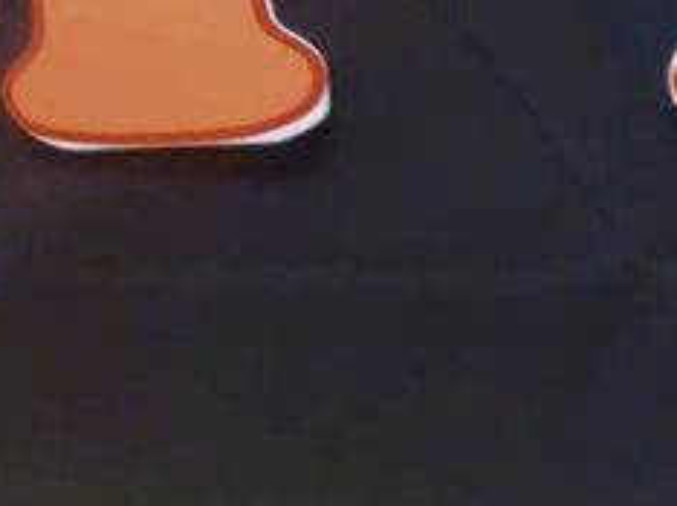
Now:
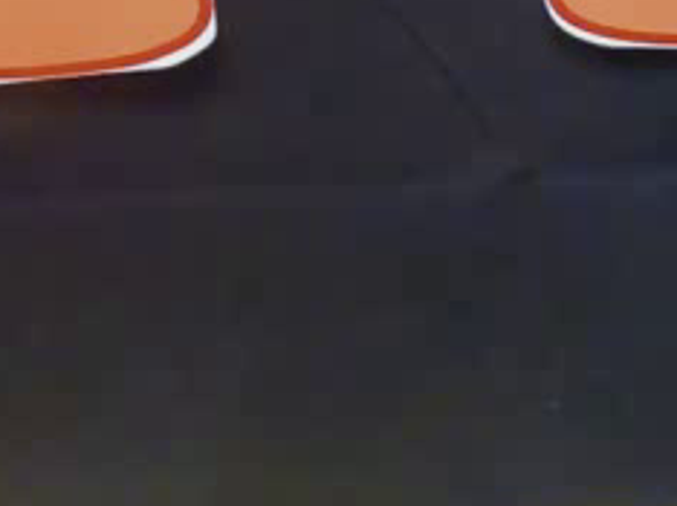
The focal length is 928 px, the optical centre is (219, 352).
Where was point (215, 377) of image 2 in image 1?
[302, 455]
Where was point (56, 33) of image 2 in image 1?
[162, 98]
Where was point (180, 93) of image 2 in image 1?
[288, 166]
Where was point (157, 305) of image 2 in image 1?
[248, 380]
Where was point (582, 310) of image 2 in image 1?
out of view
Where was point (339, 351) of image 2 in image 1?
[432, 435]
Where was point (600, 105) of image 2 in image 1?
out of view
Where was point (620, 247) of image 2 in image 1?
out of view
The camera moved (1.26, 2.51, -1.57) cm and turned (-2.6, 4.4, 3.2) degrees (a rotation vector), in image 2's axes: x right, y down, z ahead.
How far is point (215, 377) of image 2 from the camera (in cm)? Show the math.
Same point in image 1: (302, 455)
Lens distortion: too large to triangulate
Depth ≈ 55.6 cm
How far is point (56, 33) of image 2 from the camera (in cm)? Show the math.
Same point in image 1: (162, 98)
Lens distortion: too large to triangulate
Depth ≈ 42.3 cm
